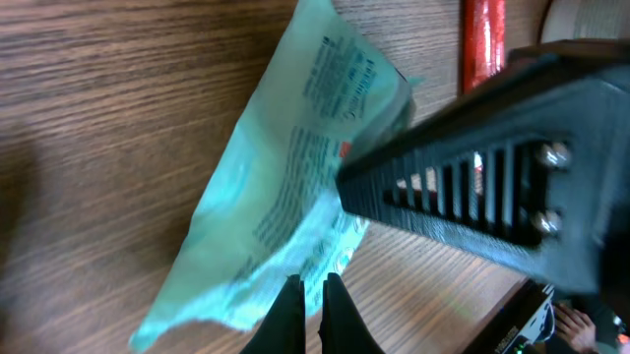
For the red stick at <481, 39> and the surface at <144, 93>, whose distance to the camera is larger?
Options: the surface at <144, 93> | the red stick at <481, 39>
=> the red stick at <481, 39>
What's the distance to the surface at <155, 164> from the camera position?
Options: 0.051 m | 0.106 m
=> 0.106 m
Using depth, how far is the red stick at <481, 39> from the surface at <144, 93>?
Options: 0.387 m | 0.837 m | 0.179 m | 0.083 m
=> 0.179 m
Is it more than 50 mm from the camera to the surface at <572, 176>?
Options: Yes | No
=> Yes
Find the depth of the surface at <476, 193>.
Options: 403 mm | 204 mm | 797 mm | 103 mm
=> 103 mm
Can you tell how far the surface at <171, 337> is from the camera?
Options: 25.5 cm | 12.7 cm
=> 12.7 cm
